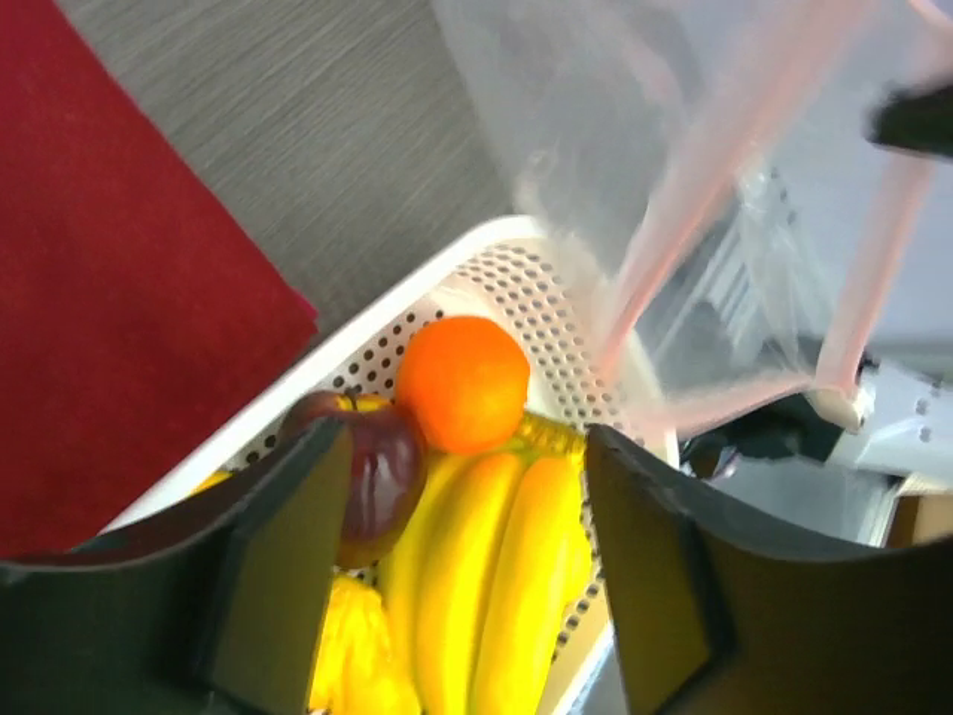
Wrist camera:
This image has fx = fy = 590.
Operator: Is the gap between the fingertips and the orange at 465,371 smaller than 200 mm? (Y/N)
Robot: Y
